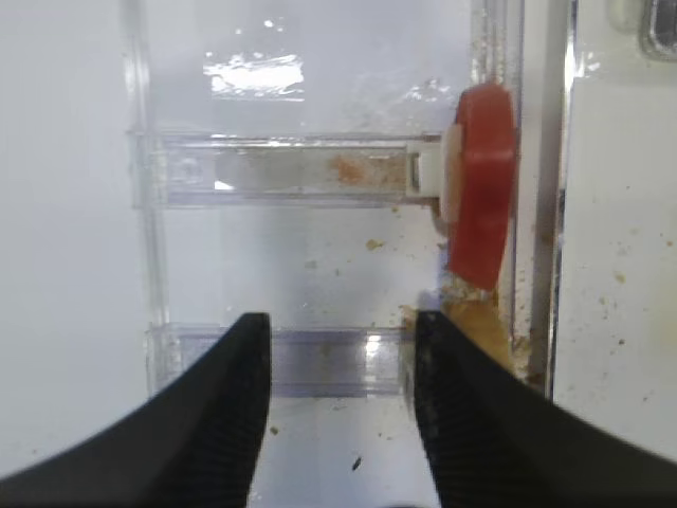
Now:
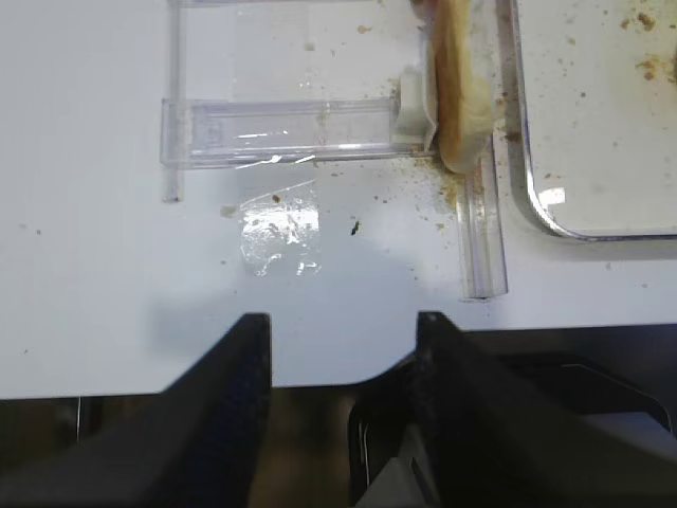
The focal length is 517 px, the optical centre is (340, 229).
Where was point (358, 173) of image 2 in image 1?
[361, 408]
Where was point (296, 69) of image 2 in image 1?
[296, 290]
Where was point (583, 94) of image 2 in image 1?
[622, 342]
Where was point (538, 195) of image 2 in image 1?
hidden
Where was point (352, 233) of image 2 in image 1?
[353, 468]
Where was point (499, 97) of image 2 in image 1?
[525, 334]
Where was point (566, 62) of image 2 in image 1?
[610, 302]
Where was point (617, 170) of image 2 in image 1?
[641, 426]
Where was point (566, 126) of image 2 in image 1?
[595, 376]
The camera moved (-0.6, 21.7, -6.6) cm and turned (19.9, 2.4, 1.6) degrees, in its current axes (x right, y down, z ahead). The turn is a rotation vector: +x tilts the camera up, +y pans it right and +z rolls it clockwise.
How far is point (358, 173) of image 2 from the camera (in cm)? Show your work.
Match in image 1: (361, 408)
Lens distortion: small
Corrected for the turn = (361, 408) rotated by (-19.9, -2.4, -1.6) degrees = (350, 647)
Parallax in y = 647 - 173 = 474 px
Pixels from centre = 647 - 229 = 418 px
Depth = (focal length · move down - pixels from centre · move ahead) / parallax = (517 · 21.7 - 418 · (-6.6)) / 474 = (11218.9 - (-2758.8)) / 474 = 13977.7 / 474 = 29.5 cm
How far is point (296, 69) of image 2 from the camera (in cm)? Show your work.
Match in image 1: (296, 290)
Lens distortion: small
Corrected for the turn = (296, 290) rotated by (-19.9, -2.4, -1.6) degrees = (272, 491)
Parallax in y = 491 - 69 = 422 px
Pixels from centre = 491 - 229 = 262 px
Depth = (focal length · move down - pixels from centre · move ahead) / parallax = (517 · 21.7 - 262 · (-6.6)) / 422 = (11218.9 - (-1729.2)) / 422 = 12948.1 / 422 = 30.7 cm
